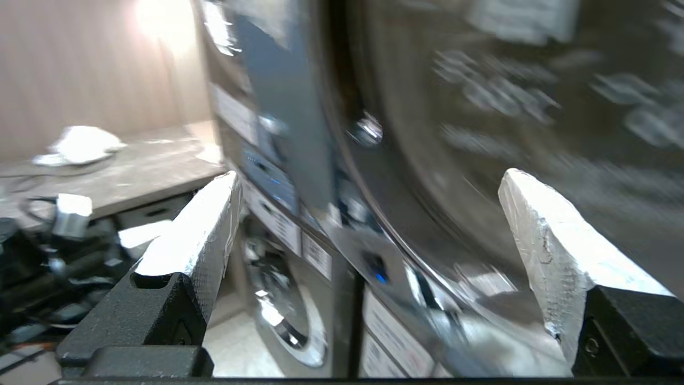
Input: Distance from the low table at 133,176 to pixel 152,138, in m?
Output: 0.308 metres.
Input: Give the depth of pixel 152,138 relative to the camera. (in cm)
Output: 154.6 centimetres.
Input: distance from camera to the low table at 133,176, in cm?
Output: 130.4 centimetres.
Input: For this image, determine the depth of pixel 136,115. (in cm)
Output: 152.3 centimetres.
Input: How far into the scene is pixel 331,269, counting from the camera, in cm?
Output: 81.8 centimetres.
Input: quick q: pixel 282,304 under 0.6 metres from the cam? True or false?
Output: False.
